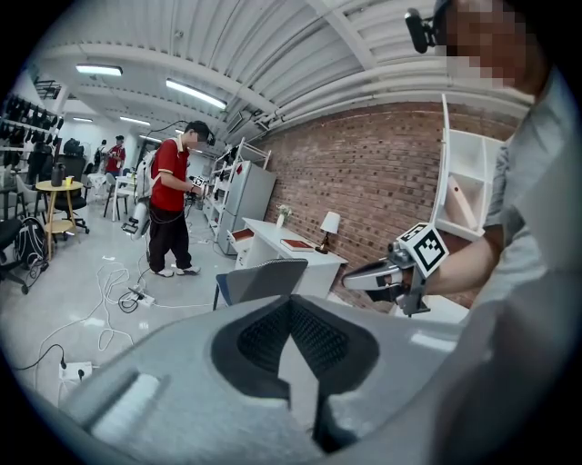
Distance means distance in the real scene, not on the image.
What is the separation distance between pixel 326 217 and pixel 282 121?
200.8cm

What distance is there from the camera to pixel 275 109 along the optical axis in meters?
2.093

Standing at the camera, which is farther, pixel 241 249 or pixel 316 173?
pixel 316 173

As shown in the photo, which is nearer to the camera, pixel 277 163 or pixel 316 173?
pixel 316 173

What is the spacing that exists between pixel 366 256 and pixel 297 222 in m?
0.956

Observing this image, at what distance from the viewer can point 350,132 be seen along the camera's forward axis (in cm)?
134.6

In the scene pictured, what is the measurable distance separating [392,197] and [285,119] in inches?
81.80

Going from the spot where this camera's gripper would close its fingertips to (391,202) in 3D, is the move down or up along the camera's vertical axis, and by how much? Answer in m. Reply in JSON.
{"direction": "up", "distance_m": 0.296}

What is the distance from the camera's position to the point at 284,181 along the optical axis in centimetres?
212.9

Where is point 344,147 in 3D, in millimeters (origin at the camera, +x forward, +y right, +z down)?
(1400, 616, -966)

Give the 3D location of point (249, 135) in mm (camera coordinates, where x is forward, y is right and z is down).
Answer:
(3086, -1083, -2472)

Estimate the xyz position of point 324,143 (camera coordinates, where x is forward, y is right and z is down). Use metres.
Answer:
(1.622, 0.438, -1.165)

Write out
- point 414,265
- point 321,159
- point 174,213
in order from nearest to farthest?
1. point 414,265
2. point 174,213
3. point 321,159

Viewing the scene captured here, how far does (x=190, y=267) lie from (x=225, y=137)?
4.401 meters

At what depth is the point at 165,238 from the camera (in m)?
0.987

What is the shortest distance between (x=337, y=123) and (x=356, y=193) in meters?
1.066

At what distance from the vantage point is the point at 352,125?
133.0 centimetres

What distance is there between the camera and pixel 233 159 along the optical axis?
227.8cm

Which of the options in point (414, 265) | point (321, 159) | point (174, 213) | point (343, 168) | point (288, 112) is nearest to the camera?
point (414, 265)

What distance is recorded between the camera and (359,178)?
1.247m

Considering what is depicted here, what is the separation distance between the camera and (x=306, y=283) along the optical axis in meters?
0.940

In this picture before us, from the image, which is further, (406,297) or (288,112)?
(288,112)

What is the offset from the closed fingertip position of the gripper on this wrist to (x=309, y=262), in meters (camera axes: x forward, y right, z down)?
(0.789, 0.115, 0.166)

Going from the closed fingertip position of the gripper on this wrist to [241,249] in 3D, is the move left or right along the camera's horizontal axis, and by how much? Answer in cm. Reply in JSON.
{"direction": "left", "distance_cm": 56.7}

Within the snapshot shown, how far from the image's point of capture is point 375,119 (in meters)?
1.123

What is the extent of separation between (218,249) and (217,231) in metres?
0.379

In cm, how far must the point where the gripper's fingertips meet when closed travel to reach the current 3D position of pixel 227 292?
87.1
